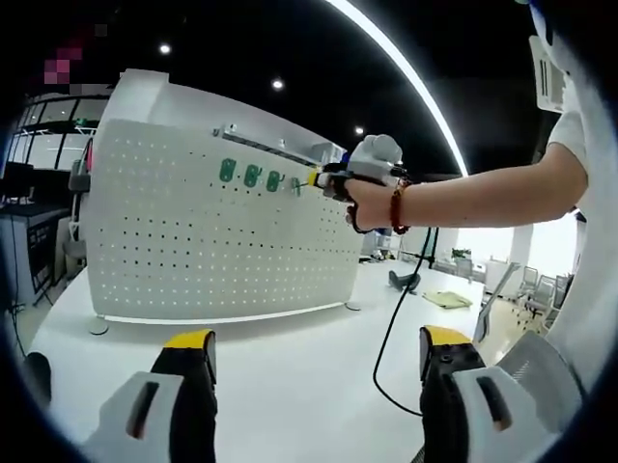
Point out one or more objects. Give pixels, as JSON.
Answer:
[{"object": "red bead bracelet", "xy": [395, 204]}, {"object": "black cable", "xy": [391, 323]}, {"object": "white short sleeve", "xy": [579, 125]}]

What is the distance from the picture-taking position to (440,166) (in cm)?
404.6

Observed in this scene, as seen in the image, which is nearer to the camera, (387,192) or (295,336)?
(387,192)

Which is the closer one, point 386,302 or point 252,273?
point 252,273

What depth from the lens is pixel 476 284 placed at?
1312mm

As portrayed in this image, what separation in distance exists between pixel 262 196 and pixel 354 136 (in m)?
4.02

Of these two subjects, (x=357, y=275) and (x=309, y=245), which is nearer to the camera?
(x=309, y=245)

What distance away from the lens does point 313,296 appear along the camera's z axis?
1.804 ft

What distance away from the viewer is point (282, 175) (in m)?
0.42

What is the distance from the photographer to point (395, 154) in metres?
0.27

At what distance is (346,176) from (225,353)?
1.193 ft

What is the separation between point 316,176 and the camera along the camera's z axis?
1.232 ft

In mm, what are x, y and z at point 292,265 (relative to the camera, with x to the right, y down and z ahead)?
(-52, 70, 483)

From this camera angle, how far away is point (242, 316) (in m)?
0.42

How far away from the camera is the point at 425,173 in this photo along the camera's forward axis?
15.568 ft

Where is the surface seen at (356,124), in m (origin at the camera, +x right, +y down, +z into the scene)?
(0.800, -2.076, 3.337)

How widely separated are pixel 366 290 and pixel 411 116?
10.369 ft

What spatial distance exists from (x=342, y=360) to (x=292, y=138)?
11.001ft
